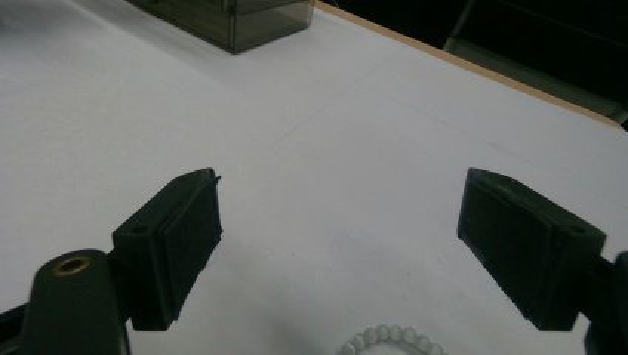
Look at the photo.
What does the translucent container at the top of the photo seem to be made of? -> It seems to be made of tinted plastic.
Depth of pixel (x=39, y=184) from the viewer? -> 6.2in
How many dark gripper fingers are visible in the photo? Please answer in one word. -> Two
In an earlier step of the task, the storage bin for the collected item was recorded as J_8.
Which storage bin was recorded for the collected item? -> The storage bin recorded for the collected item was J_8.
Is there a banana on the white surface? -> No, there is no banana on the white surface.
